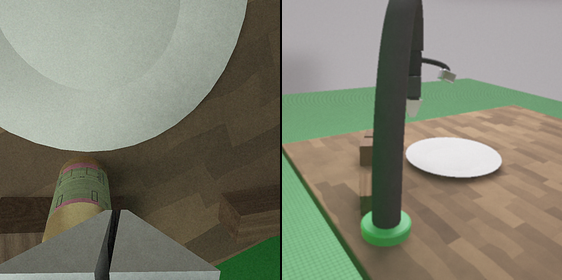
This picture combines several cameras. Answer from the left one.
Q1. From where this photo was taken, how far away is the block seen at (22, 224)? Roughly is fine.
A1. roughly 20cm

Q2. The gripper tips — how far from the bottle? Roughly is fine.
A2. roughly 7cm

Q3. Relative to where the hand is now, is the block seen at (22, 224) left or right?
A3. left

